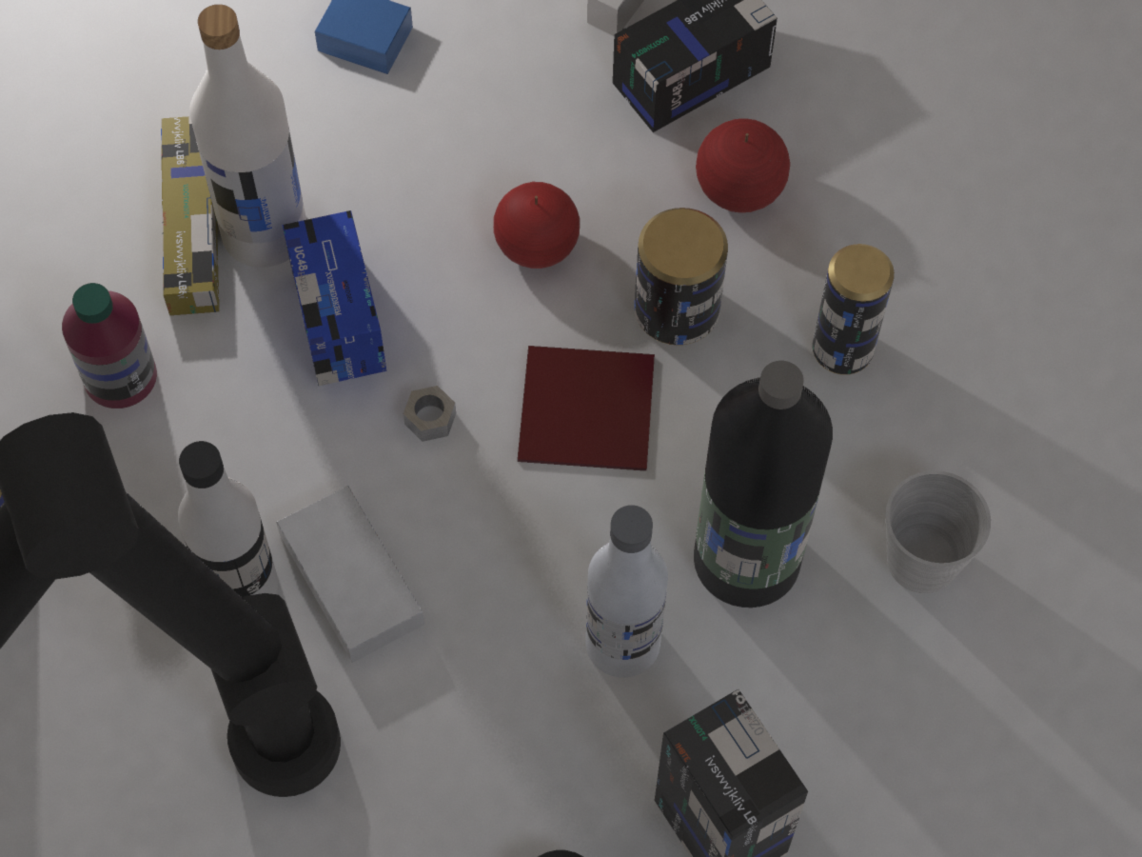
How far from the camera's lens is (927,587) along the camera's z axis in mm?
1769

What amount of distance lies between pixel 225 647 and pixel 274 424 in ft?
1.399

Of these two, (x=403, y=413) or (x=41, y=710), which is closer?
(x=41, y=710)

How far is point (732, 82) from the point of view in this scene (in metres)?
2.001

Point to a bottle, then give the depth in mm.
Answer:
(626, 597), 1620 mm

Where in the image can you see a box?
(335, 298)

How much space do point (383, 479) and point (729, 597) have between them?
30.4 centimetres

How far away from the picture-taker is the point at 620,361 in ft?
6.160

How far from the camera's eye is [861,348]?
6.020 feet

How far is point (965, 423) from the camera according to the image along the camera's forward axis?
1859 millimetres

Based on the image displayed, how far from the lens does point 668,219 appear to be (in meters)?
1.818

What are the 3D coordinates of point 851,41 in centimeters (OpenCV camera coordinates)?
(25.9, -35.7, 203.5)

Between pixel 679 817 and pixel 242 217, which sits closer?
pixel 679 817

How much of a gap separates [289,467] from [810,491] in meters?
0.467

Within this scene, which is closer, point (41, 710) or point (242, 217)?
point (41, 710)

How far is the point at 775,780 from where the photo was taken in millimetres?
1549

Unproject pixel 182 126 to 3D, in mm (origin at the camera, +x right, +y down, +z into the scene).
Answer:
(-343, -267, 1946)

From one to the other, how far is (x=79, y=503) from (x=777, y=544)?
0.630 m

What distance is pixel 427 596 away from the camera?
5.858ft
